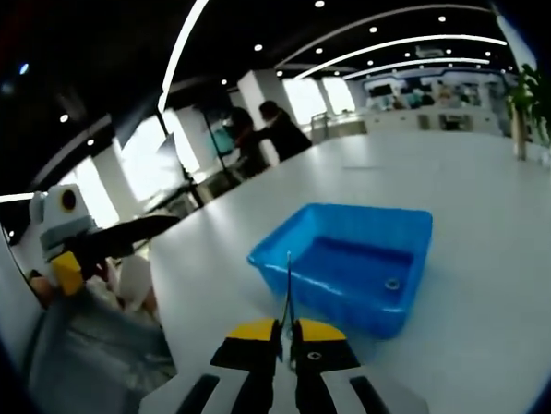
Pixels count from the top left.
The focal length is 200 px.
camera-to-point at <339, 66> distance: 4.20 meters
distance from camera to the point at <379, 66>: 3.70 meters
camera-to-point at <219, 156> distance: 1.87 meters
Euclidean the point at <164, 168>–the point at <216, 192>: 1.78 meters
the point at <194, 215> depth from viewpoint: 0.71 meters
